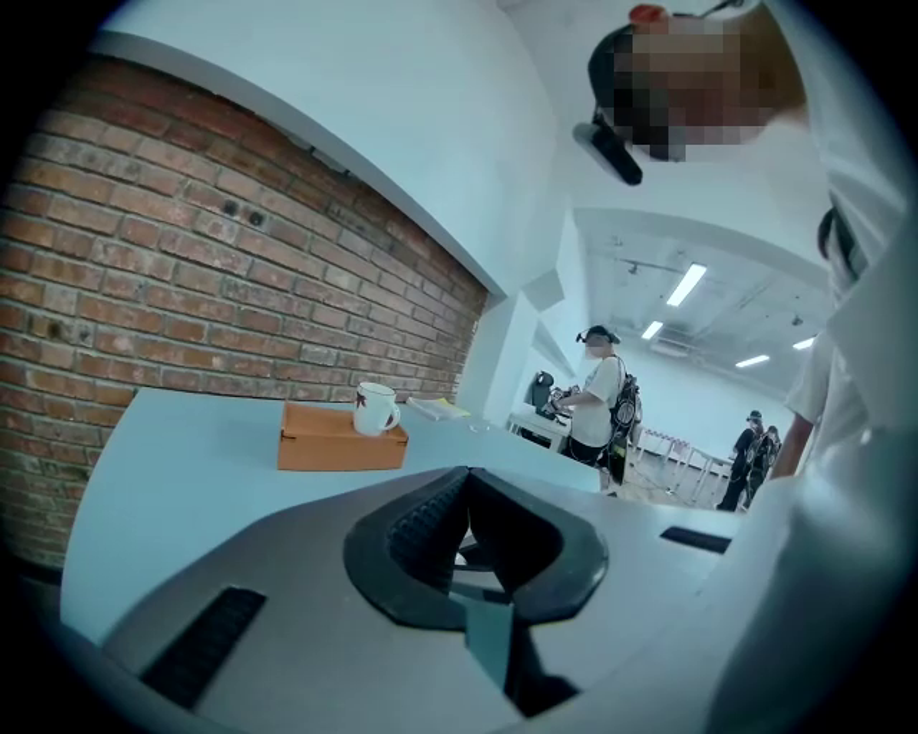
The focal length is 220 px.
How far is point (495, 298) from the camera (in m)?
1.153
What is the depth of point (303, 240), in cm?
44.1
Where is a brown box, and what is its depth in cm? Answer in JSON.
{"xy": [340, 439], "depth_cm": 33.6}
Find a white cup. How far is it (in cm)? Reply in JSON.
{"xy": [375, 407], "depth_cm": 37.7}
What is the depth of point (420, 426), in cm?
70.7
